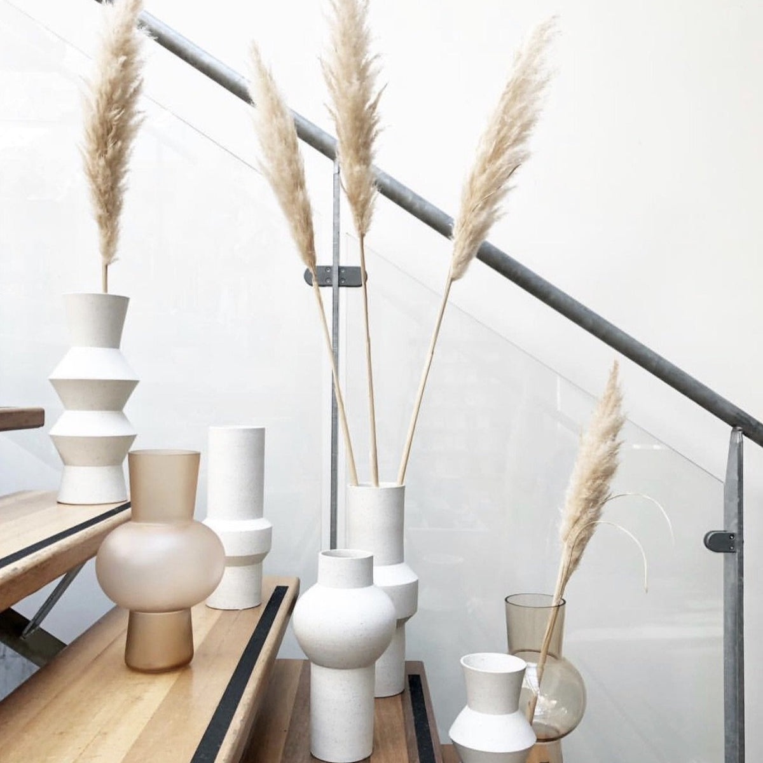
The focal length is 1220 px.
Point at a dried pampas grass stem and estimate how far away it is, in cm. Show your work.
Location: (493, 178)
Edges: (397, 479), (554, 18)
Apparent size = √((554 - 397)² + (479 - 18)²) = 487 px
Physical size ≈ 72.6 cm
Depth = focal length · physical size / apparent size = 1220 · 72.6 / 487 = 181.9 cm
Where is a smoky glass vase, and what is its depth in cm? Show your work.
Location: (554, 671)
Edges: (526, 594), (564, 735)
Apparent size = √((564 - 526)² + (735 - 594)²) = 146 px
Physical size ≈ 22.1 cm
Depth = focal length · physical size / apparent size = 1220 · 22.1 / 146 = 184.7 cm
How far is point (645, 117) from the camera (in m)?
2.65
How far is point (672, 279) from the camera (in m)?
2.63
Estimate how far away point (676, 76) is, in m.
2.65
